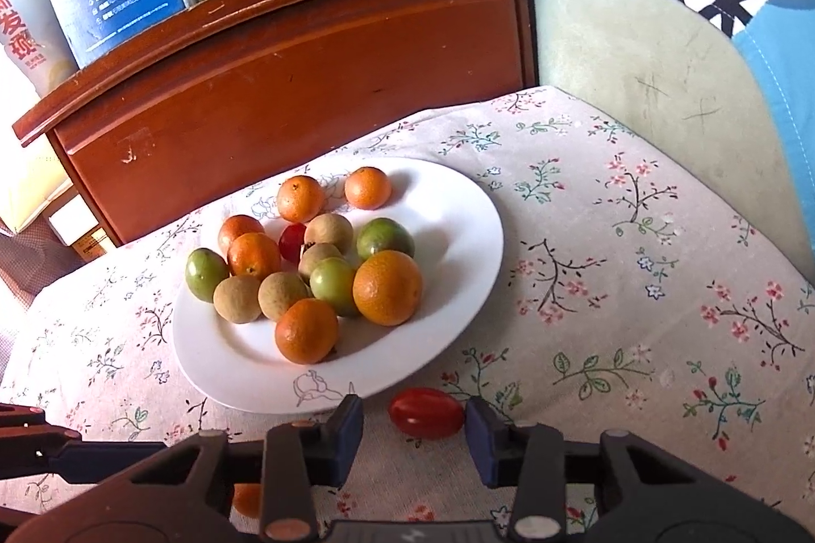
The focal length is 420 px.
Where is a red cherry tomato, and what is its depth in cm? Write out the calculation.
Pixel: (427, 413)
Opposite edges: (423, 439), (428, 387)
Apparent size = √((428 − 423)² + (439 − 387)²) = 52 px
Actual size ≈ 2.1 cm
Depth = focal length × actual size / apparent size = 420 × 2.1 / 52 = 17.0 cm
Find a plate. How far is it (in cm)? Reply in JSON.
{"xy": [475, 242], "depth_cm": 22.0}
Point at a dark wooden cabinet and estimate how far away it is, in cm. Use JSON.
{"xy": [304, 72], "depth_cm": 30.1}
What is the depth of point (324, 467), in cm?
9.1
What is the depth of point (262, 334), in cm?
21.8
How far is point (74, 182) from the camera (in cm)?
29.3
